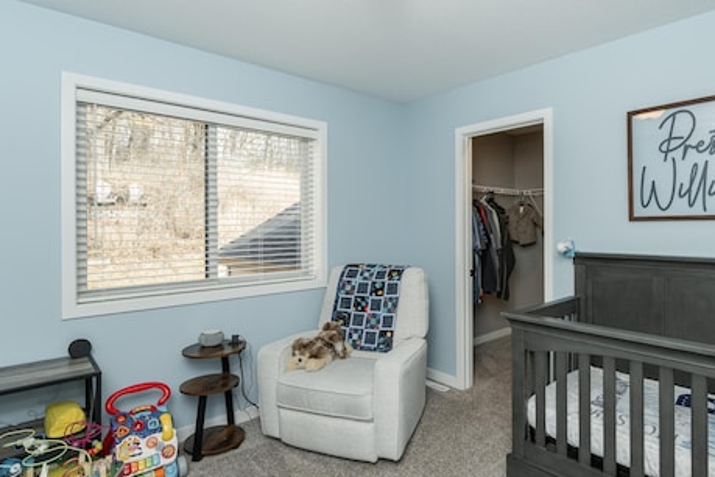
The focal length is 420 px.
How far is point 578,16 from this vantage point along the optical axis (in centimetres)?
198

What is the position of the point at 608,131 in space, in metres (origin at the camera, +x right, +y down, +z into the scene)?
(1.48, -0.63, 2.27)

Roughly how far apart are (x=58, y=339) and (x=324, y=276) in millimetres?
1540

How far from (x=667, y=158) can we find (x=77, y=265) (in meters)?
3.16

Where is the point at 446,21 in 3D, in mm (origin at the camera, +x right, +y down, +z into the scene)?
(472, -1130, 2107)

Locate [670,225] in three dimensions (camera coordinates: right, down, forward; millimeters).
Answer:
(1685, -69, 2033)

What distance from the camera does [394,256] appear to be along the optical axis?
11.8 feet

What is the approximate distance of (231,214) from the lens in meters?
2.91

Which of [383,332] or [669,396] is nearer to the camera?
[669,396]

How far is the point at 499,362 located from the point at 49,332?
3.24 metres

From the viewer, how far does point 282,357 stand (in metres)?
2.46

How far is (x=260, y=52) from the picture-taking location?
8.69ft

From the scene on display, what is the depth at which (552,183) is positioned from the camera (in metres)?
2.53

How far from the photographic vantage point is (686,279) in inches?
77.1

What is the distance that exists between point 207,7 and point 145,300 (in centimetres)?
159

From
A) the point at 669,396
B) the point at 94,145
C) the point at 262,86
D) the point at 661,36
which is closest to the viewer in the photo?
the point at 669,396

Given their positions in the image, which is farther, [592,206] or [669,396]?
[592,206]

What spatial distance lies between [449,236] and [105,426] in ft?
7.89

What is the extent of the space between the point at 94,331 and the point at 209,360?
0.63 m

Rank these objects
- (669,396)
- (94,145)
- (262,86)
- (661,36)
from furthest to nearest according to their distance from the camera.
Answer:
(262,86), (94,145), (661,36), (669,396)

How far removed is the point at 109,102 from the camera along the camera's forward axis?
2436mm

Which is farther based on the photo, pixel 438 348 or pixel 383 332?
pixel 438 348

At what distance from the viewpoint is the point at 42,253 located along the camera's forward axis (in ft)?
7.42
